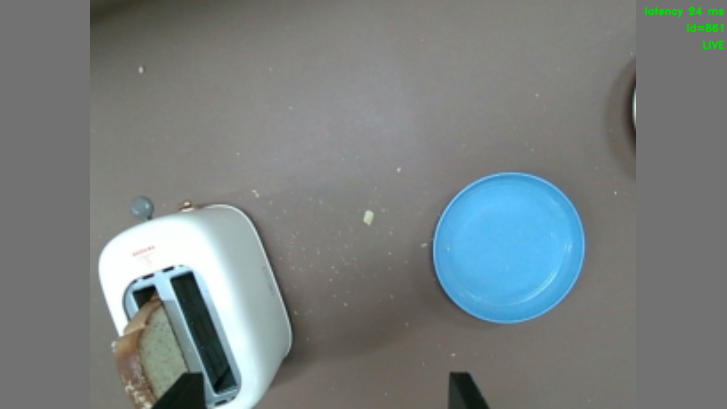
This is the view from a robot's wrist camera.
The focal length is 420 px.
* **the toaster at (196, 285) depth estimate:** 419 millimeters
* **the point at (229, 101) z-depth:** 552 millimeters
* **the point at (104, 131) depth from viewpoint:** 553 millimeters
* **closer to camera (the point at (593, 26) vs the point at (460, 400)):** The point at (460, 400)
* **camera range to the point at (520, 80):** 554 millimeters
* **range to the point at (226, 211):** 510 millimeters
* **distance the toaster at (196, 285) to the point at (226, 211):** 118 millimeters
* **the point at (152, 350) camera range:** 357 millimeters
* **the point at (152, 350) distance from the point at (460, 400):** 324 millimeters
